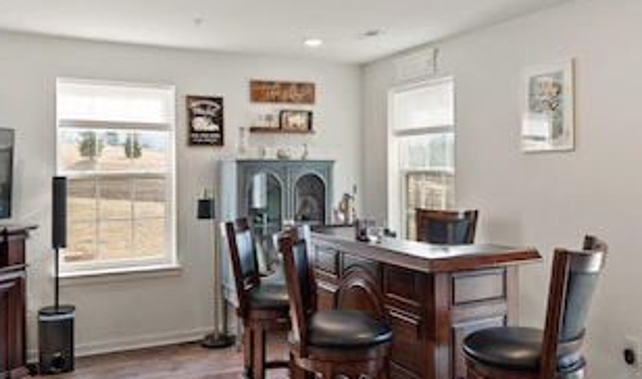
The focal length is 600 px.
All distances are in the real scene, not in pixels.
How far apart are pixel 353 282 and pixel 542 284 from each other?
1.54 meters

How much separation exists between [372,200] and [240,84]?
1.67m

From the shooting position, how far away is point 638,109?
10.8 feet

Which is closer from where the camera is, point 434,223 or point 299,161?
point 434,223

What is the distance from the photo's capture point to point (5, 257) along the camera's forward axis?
404 centimetres

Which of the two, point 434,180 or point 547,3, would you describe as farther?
point 434,180

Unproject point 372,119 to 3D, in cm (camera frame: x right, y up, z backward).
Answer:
(49, 67, -576)

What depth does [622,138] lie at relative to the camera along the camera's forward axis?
3399mm

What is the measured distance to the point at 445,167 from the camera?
16.4ft

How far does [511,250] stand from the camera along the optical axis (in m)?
2.68

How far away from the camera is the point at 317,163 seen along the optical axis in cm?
523

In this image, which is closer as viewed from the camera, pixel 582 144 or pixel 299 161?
pixel 582 144

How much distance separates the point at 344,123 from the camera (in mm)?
5842

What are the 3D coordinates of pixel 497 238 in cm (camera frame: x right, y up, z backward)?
(125, -35, -426)

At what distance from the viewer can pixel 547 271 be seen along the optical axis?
3866 mm

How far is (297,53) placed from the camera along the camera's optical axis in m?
5.32

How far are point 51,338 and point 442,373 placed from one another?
298cm

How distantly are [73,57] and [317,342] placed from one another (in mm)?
3350

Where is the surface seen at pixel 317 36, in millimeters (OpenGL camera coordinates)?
(-26, 1185, -4663)

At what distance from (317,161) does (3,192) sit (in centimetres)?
247

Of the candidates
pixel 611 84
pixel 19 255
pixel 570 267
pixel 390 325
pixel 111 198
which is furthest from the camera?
pixel 111 198

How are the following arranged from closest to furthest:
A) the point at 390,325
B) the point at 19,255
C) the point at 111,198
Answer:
the point at 390,325 → the point at 19,255 → the point at 111,198

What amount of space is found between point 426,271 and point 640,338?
162cm
